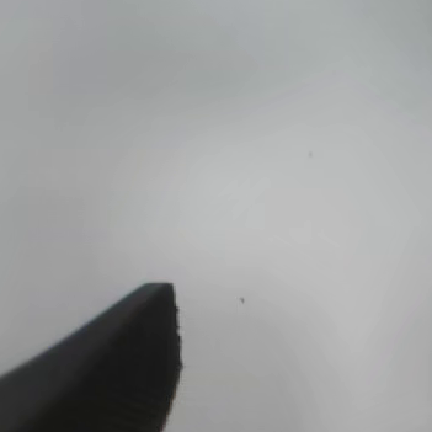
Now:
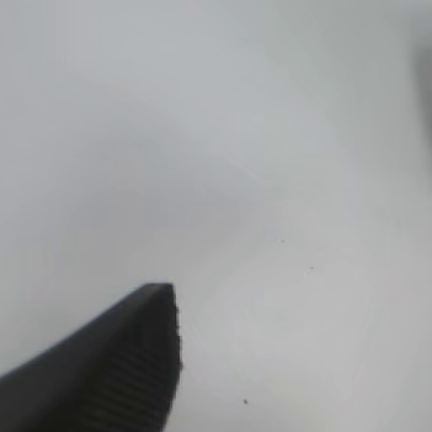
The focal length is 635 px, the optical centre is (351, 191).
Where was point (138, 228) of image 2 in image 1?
[116, 104]
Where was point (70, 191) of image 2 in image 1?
[36, 59]
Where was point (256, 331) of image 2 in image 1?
[251, 223]
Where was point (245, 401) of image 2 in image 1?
[241, 298]
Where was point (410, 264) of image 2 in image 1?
[419, 147]
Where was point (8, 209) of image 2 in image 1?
out of view
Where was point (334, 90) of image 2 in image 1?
out of view
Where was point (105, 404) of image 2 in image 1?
on the gripper
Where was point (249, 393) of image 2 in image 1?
[245, 289]
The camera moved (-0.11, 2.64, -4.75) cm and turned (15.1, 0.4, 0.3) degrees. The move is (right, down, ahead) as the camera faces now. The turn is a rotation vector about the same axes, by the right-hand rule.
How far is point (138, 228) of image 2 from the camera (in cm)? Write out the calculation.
Same point in image 1: (116, 104)
Lens distortion: small
With the camera's turn undone = (116, 104) rotated by (-15.1, -0.4, -0.3) degrees = (111, 274)
Disparity in y = 274 - 228 = 46 px
Pixels from centre = 274 - 191 = 83 px
Depth = (focal length * move down - pixels from centre * move ahead) / disparity = (635 * 2.64 - 83 * (-4.75)) / 46 = (1676.4 - (-394.25)) / 46 = 2070.65 / 46 = 45.0 cm
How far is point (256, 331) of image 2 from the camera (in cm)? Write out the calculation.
Same point in image 1: (251, 223)
Lens distortion: small
With the camera's turn undone = (251, 223) rotated by (-15.1, -0.4, -0.3) degrees = (242, 398)
Disparity in y = 398 - 331 = 67 px
Pixels from centre = 398 - 191 = 207 px
Depth = (focal length * move down - pixels from centre * move ahead) / disparity = (635 * 2.64 - 207 * (-4.75)) / 67 = (1676.4 - (-983.25)) / 67 = 2659.65 / 67 = 39.7 cm
